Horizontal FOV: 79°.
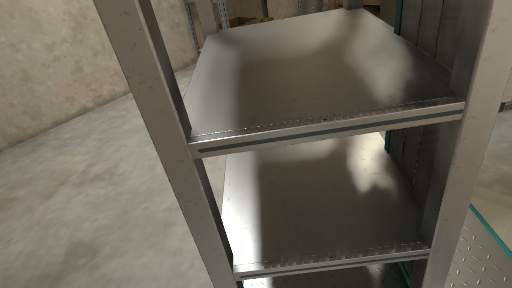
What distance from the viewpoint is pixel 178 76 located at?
2.48m

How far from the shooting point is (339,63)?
487mm

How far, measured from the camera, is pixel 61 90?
2.01 m

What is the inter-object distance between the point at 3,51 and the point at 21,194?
86.1 cm

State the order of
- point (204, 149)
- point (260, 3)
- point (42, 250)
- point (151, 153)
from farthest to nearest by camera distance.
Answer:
point (260, 3) → point (151, 153) → point (42, 250) → point (204, 149)

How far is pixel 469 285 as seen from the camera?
26.59 inches

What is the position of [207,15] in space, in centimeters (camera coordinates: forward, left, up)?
(74.4, 11.6, 30.7)

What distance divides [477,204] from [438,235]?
71.6 centimetres

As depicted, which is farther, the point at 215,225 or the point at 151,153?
the point at 151,153

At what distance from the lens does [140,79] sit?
1.037ft

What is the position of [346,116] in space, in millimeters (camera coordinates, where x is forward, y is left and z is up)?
(358, -104, 32)

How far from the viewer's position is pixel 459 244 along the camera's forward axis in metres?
0.76

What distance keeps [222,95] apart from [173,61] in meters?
2.24

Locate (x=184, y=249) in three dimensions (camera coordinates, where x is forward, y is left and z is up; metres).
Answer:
(1.057, 0.243, -0.359)

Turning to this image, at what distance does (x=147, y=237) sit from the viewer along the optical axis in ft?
3.70

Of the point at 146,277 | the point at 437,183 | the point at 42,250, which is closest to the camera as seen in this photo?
the point at 437,183

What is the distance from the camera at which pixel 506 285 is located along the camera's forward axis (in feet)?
2.18

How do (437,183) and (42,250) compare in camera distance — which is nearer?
(437,183)

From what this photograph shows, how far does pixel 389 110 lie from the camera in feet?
1.16

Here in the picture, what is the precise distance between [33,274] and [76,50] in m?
1.46

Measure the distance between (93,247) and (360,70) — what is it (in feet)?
3.65

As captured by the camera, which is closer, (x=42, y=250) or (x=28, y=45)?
(x=42, y=250)

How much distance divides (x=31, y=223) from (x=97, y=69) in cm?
119.4
